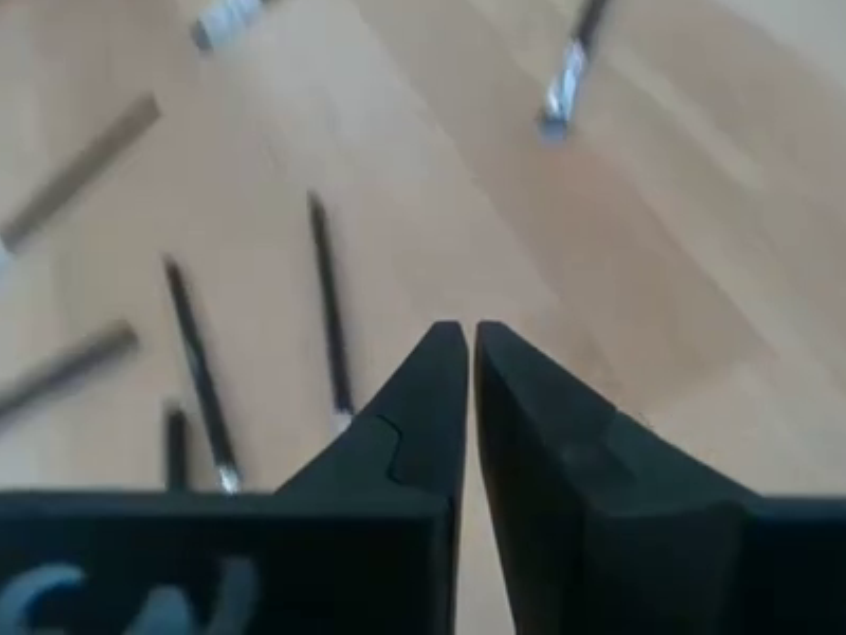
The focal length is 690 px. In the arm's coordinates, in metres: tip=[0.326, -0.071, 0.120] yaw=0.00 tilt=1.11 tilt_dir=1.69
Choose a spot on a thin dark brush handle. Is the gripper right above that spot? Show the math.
Thin dark brush handle: at (339, 363)
Going straight down, the gripper lands at: (535, 590)
Gap right in the image ~ -0.060 m
Gap up in the image ~ 0.079 m
Image right, in the arm's axes = (cos(yaw), sin(yaw)) = (cos(0.00), sin(0.00)) = (1.000, 0.000)
Image up, in the arm's axes = (-sin(yaw), cos(yaw)) = (0.000, 1.000)
Move = gap right * image right + gap up * image up = -0.060 * (1.000, 0.000) + 0.079 * (0.000, 1.000) = (-0.060, 0.079) m
Goal = tip + move = (0.326, -0.071) + (-0.060, 0.079) = (0.266, 0.008) m
Distance to move = sqrt((-0.060)**2 + 0.079**2) = 0.099 m
Lined up (within 0.02 m)? 0.099 >= 0.02, so no
